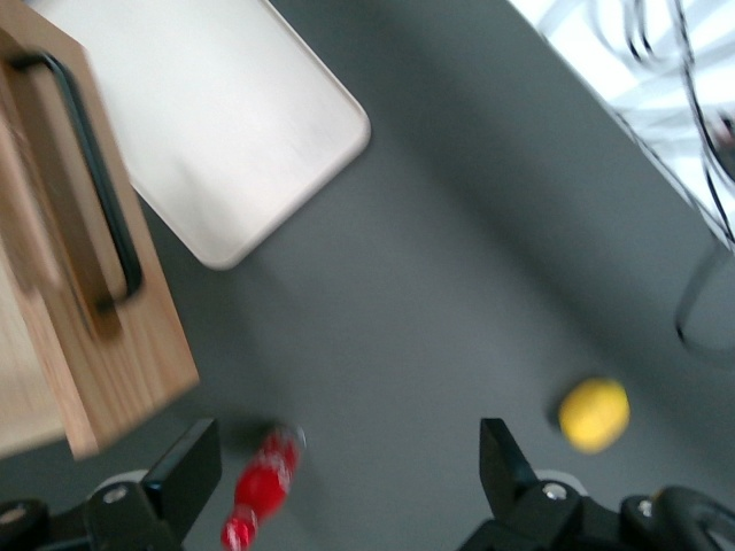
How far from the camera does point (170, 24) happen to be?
0.537m

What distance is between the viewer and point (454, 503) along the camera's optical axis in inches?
22.66

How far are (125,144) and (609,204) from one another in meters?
0.607

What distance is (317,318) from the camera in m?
0.561

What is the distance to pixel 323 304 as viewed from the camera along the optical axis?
56.0cm

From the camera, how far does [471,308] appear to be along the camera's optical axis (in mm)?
558

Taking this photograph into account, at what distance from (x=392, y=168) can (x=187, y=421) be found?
16.49 inches

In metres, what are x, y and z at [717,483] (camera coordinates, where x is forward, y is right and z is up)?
(0.570, 0.447, -0.270)

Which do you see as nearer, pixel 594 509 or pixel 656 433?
pixel 594 509

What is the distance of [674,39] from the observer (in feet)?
1.732

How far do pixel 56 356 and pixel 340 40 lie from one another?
0.468m

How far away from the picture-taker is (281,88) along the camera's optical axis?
1.776ft

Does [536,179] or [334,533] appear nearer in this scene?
[536,179]

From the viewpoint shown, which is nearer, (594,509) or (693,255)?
(594,509)

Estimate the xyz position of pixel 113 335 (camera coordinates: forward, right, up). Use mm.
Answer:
(270, -159, -37)

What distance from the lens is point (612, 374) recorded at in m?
0.562

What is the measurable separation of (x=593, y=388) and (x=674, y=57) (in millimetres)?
415

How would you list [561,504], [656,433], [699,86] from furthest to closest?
[656,433], [699,86], [561,504]

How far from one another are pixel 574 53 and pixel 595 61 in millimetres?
27

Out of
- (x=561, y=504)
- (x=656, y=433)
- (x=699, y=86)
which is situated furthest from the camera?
(x=656, y=433)

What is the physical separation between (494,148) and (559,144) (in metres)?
0.081

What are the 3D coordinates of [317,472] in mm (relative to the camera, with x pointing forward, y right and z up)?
(575, -72, -256)

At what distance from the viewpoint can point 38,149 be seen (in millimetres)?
246
